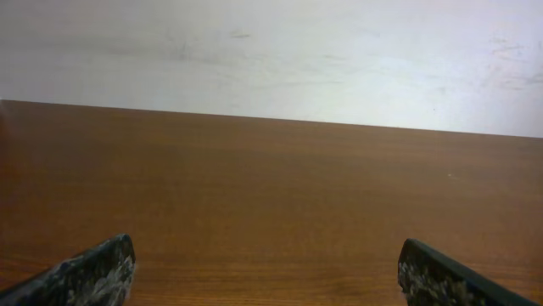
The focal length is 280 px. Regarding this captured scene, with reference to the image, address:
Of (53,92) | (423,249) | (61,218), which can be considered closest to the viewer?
(423,249)

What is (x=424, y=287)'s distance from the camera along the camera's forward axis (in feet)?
0.272

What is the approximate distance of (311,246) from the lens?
320mm

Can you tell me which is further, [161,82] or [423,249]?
[161,82]

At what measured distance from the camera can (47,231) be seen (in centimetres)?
30.4

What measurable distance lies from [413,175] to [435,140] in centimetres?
19.1

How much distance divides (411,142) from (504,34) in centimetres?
27.6

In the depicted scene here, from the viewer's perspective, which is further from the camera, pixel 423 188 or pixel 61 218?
pixel 423 188

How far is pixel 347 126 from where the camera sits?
63.0cm

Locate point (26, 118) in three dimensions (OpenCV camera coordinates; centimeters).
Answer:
(-47.7, -6.8, 52.9)

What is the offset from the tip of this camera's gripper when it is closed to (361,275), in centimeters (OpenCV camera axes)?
(9.6, 9.6, 19.6)

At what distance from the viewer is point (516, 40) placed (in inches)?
21.83

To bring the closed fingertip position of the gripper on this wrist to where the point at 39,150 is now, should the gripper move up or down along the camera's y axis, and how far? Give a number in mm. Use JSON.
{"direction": "up", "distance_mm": 38}

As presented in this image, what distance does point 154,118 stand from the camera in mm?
578

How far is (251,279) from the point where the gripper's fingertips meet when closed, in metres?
0.204

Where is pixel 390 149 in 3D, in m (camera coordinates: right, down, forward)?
(0.238, -0.009, 0.551)

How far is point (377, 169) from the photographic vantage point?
479mm

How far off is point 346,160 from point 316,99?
178 mm

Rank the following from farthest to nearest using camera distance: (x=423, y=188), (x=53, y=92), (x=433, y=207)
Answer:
1. (x=53, y=92)
2. (x=423, y=188)
3. (x=433, y=207)

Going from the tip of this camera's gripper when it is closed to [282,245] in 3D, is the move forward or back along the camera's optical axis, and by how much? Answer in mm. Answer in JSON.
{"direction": "forward", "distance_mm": 222}

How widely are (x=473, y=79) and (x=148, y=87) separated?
70.4 cm

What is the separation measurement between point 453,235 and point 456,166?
215 mm

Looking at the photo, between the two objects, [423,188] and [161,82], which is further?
[161,82]

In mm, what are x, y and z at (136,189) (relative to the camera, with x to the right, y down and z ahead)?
(-187, 50, 378)

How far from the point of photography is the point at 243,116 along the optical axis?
2.059 feet

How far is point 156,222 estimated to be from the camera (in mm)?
330

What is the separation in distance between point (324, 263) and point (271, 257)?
5.8cm
